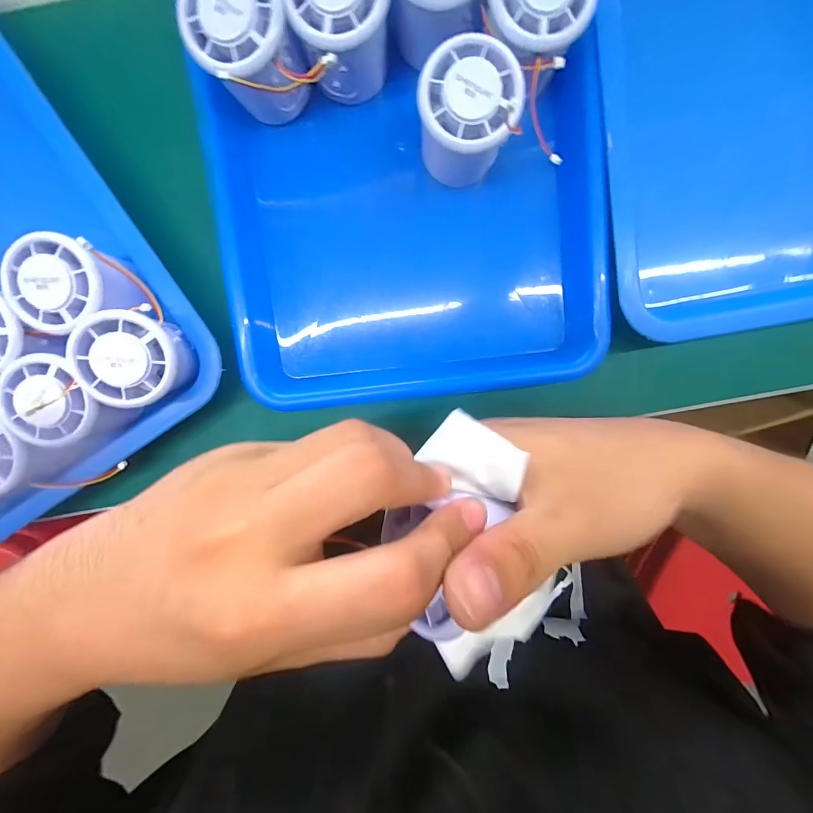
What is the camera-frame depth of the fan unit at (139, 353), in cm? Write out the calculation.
Edge pixels: (65, 356), (195, 356)
Real span across the view ≈ 8.2 cm
Apparent span = 195 − 65 = 130 px
Focal length ≈ 370 px
Distance from the camera = focal length × real span ÷ apparent span = 370 × 8.2 ÷ 130 = 23.3 cm
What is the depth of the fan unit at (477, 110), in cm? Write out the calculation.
Edge pixels: (470, 33), (470, 185)
Real span across the view ≈ 9.2 cm
Apparent span = 185 − 33 = 152 px
Distance from the camera = focal length × real span ÷ apparent span = 370 × 9.2 ÷ 152 = 22.4 cm
